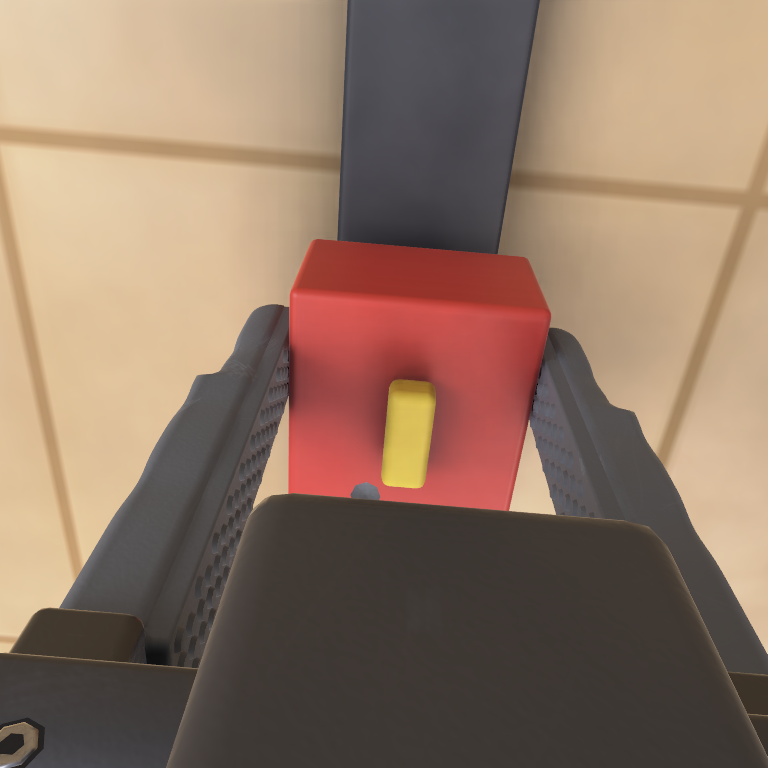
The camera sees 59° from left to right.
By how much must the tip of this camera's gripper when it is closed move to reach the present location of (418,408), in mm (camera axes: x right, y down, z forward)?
(0, 14, -26)

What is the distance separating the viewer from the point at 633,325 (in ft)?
0.711

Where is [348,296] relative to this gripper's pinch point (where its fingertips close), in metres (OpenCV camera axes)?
(-0.014, -0.009, -0.028)

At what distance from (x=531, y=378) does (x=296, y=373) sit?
51 mm

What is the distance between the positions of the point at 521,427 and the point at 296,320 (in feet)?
0.183

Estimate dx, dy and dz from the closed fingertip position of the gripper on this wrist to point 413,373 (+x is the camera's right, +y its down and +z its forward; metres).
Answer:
(0.000, 0.007, -0.020)

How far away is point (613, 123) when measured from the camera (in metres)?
0.187

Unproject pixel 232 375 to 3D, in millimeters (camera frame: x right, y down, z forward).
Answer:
(-29, -2, 130)

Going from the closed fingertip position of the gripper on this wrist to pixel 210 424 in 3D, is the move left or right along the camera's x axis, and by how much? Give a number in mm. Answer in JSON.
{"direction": "left", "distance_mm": 36}

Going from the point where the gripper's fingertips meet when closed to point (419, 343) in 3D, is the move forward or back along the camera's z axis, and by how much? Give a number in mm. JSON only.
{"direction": "back", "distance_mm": 24}

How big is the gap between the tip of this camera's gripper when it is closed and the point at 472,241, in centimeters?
3.9

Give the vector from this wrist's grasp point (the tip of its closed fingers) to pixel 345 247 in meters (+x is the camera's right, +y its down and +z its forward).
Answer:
(-0.016, -0.024, -0.004)

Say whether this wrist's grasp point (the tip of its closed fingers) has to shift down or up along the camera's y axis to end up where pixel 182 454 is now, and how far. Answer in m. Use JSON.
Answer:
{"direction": "down", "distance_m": 0.020}

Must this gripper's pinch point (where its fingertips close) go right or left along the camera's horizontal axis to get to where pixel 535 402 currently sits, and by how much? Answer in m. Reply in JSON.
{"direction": "right", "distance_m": 0.027}

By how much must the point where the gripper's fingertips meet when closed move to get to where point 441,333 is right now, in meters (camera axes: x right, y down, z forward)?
(0.005, -0.002, -0.025)

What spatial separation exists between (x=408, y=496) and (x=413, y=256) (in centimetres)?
5.8

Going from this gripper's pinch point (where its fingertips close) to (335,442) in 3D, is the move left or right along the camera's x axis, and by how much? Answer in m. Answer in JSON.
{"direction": "left", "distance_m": 0.018}

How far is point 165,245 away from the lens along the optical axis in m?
0.209

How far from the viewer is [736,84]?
18.1 cm

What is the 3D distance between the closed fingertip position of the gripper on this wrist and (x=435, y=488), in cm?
3.5
